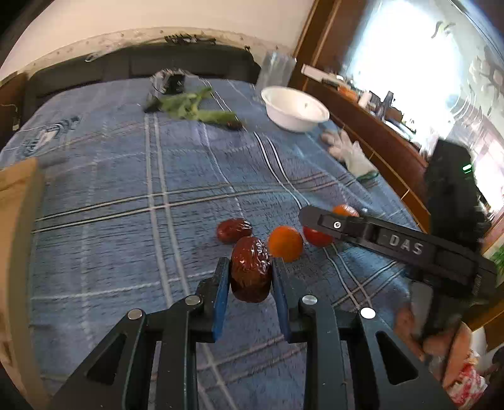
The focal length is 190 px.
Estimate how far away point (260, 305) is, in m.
0.138
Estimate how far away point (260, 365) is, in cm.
10.6
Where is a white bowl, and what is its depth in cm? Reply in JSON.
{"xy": [291, 108], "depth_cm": 40.2}
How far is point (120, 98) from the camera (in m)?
0.314
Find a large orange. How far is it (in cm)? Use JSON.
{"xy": [284, 241], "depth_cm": 15.8}
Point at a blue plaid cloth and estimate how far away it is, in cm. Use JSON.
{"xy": [140, 190], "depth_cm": 17.6}
